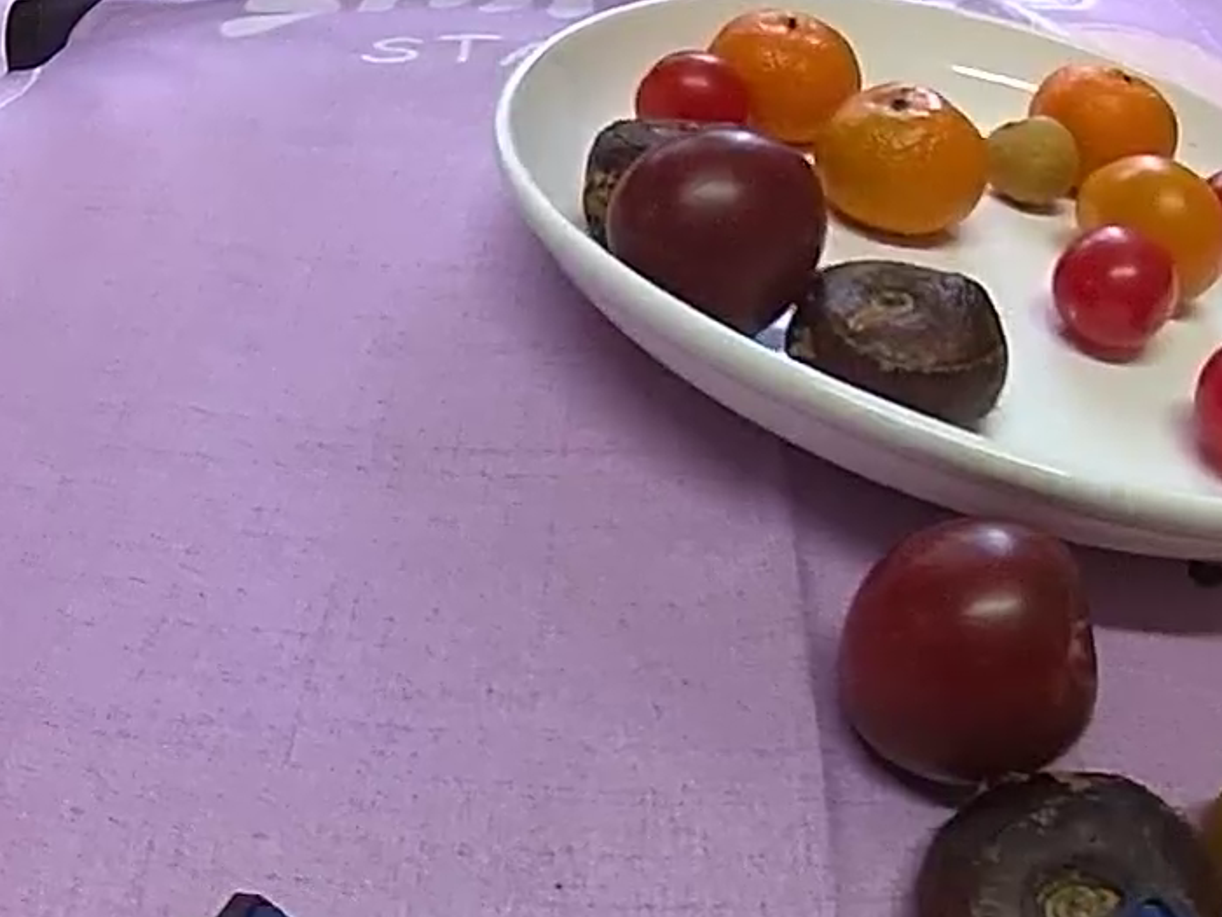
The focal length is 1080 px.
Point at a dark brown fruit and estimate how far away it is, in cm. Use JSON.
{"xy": [714, 213], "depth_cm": 18.2}
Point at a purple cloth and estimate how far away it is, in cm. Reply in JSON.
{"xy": [65, 505], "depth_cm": 17.4}
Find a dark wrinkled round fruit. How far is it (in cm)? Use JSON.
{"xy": [1025, 891], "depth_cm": 13.2}
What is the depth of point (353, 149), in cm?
26.2
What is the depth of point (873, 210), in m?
0.24
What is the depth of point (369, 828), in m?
0.14
